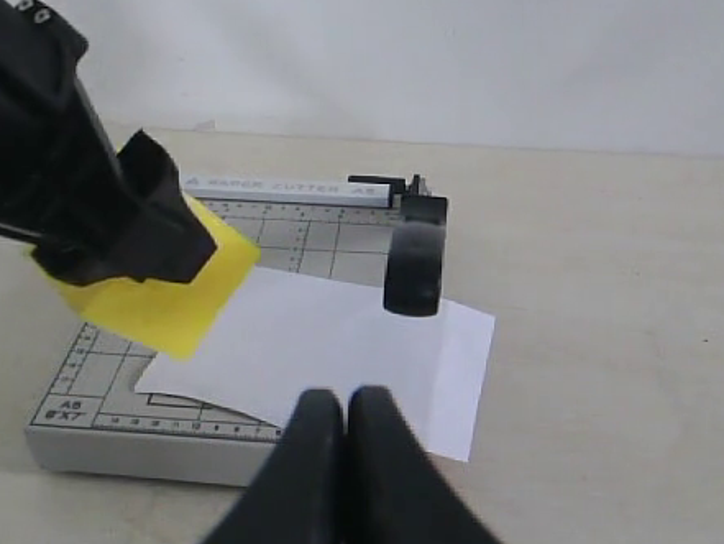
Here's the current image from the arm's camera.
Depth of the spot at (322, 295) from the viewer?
18.8 inches
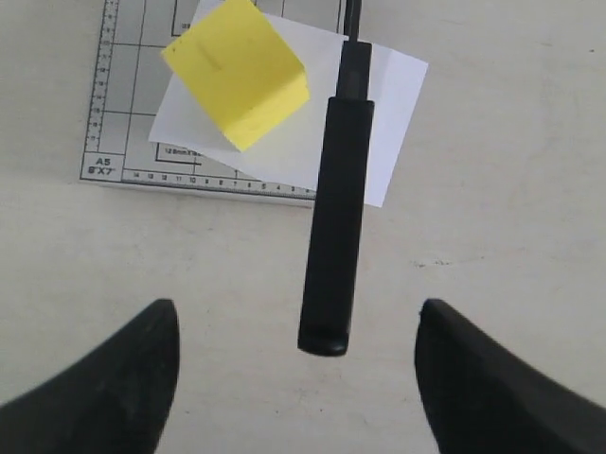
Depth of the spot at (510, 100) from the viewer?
13.8 inches
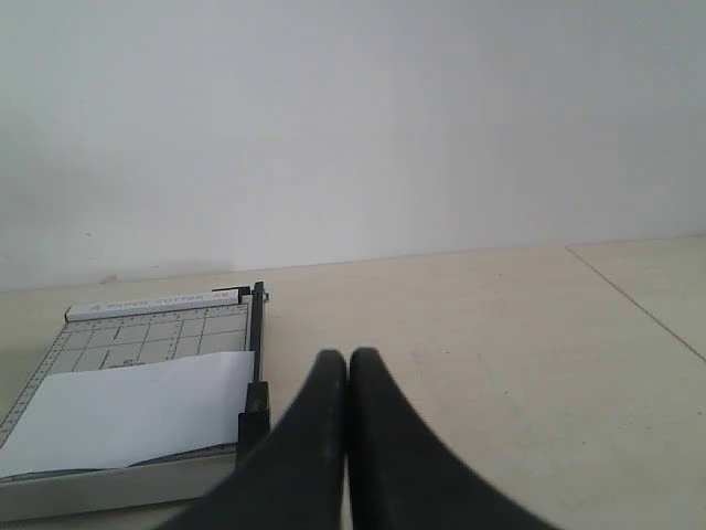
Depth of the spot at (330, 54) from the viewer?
24.1 inches
